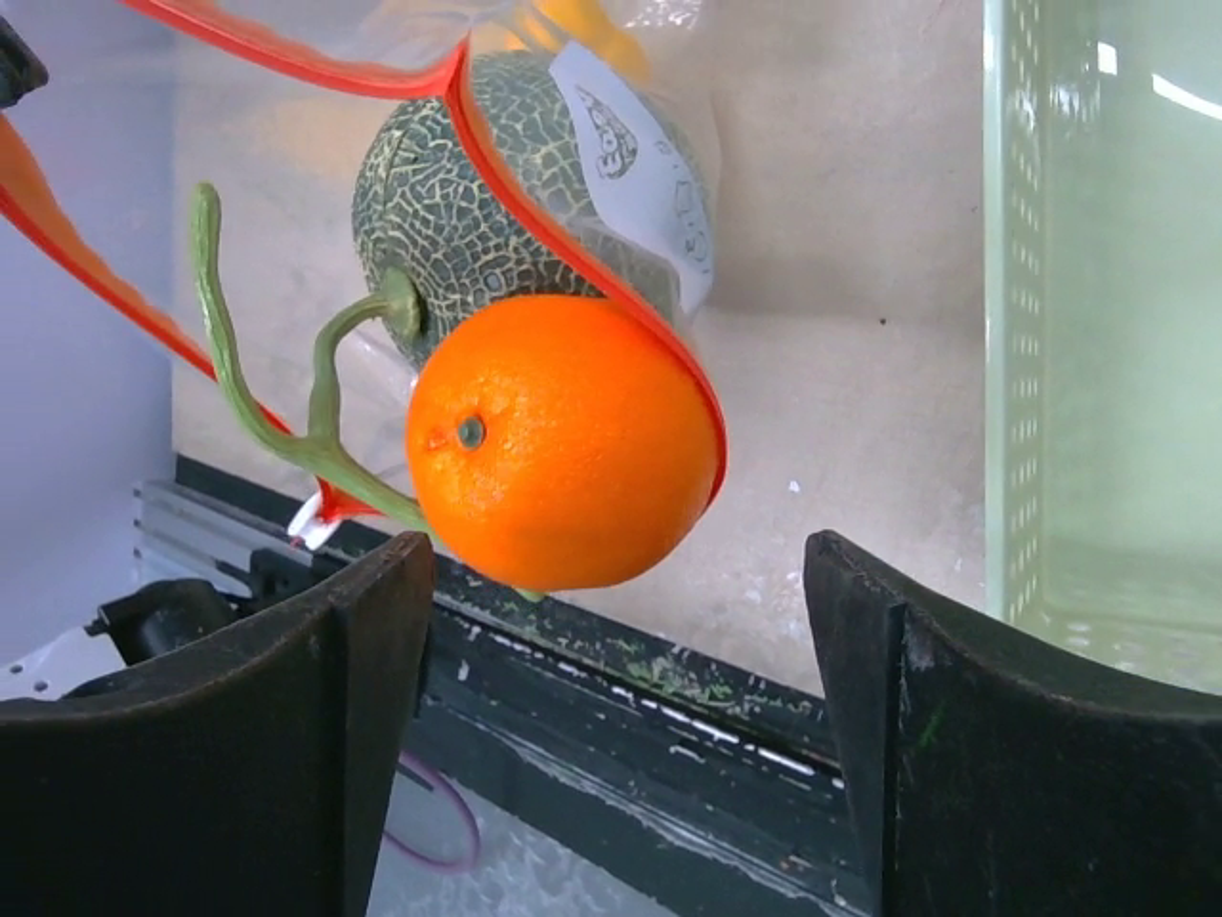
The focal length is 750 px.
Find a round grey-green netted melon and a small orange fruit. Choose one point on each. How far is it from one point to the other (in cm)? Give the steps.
Round grey-green netted melon: pixel (430, 220), depth ≈ 20.7 cm
Small orange fruit: pixel (566, 459), depth ≈ 15.7 cm
Gap in the image plane ≈ 7.9 cm
Depth gap = 20.7 − 15.7 = 5.0 cm
Straight-line distance = √(gap in the image plane² + depth gap²) = √(7.9² + 5.0²) = 9.3 cm
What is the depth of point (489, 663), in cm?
47.2
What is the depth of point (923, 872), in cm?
9.2
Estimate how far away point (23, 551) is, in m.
0.632
